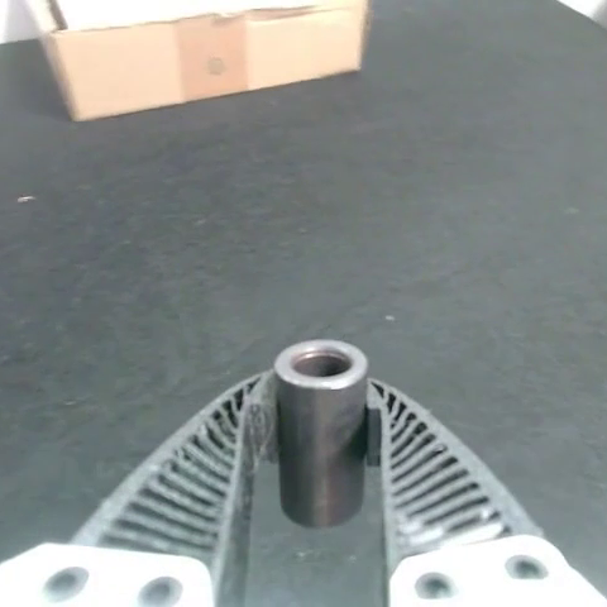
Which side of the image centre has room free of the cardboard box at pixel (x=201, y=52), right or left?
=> right
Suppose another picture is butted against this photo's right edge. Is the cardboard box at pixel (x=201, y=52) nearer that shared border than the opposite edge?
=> no
